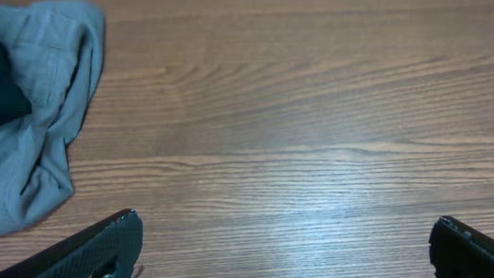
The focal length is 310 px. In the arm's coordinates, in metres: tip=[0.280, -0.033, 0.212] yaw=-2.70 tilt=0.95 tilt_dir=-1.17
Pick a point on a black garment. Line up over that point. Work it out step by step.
Black garment: at (8, 104)
Going straight down, the gripper lands at: (273, 264)
Offset right in the image ~ -0.244 m
Offset up in the image ~ 0.124 m
Image right, in the arm's axes = (cos(yaw), sin(yaw)) = (cos(-2.70), sin(-2.70)) = (-0.904, -0.427)
Image up, in the arm's axes = (-sin(yaw), cos(yaw)) = (0.427, -0.904)
Move = offset right * image right + offset up * image up = -0.244 * (-0.904, -0.427) + 0.124 * (0.427, -0.904) = (0.274, -0.008) m
Goal = tip + move = (0.280, -0.033) + (0.274, -0.008) = (0.554, -0.041) m
Distance to move = sqrt(0.274**2 + (-0.008)**2) = 0.274 m
Lined up to begin with (within 0.02 m)? 0.274 >= 0.02, so no
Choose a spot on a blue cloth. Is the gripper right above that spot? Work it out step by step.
Blue cloth: at (50, 32)
Going straight down, the gripper lands at: (273, 264)
Offset right in the image ~ -0.253 m
Offset up in the image ~ 0.223 m
Image right, in the arm's axes = (cos(yaw), sin(yaw)) = (cos(-2.70), sin(-2.70)) = (-0.904, -0.427)
Image up, in the arm's axes = (-sin(yaw), cos(yaw)) = (0.427, -0.904)
Move = offset right * image right + offset up * image up = -0.253 * (-0.904, -0.427) + 0.223 * (0.427, -0.904) = (0.324, -0.094) m
Goal = tip + move = (0.280, -0.033) + (0.324, -0.094) = (0.604, -0.127) m
Distance to move = sqrt(0.324**2 + (-0.094)**2) = 0.337 m
Lined up (within 0.02 m)? 0.337 >= 0.02, so no
